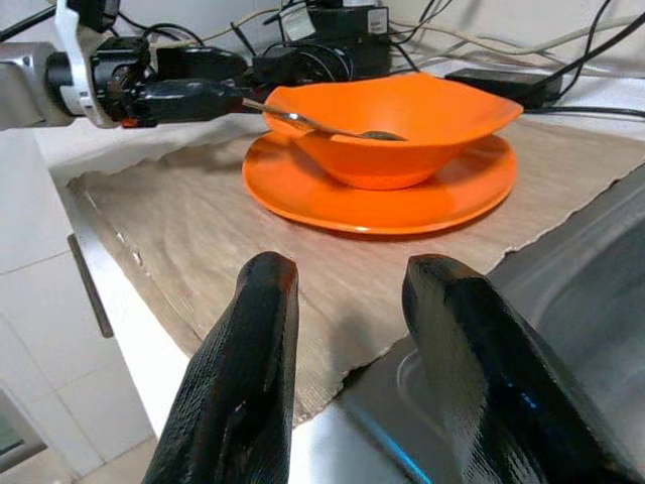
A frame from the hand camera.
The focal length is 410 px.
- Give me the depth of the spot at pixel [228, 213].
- 0.31 metres.
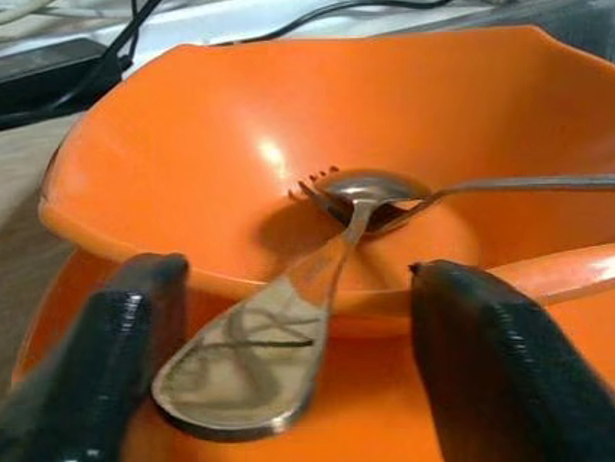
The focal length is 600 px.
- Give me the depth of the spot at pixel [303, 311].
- 0.11 metres.
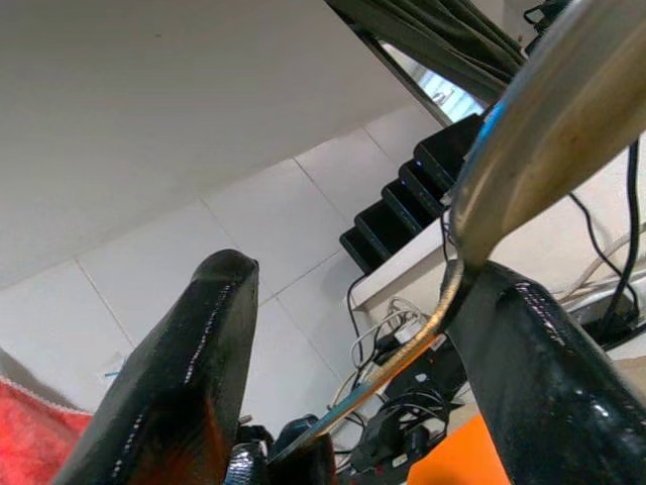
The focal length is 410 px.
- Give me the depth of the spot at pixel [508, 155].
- 0.06 metres.
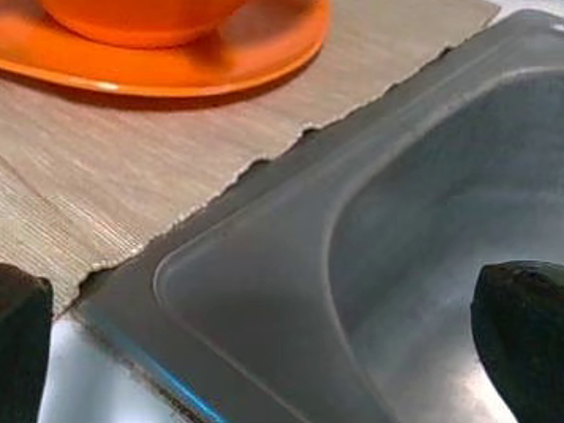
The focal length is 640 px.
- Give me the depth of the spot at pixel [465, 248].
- 0.46 metres.
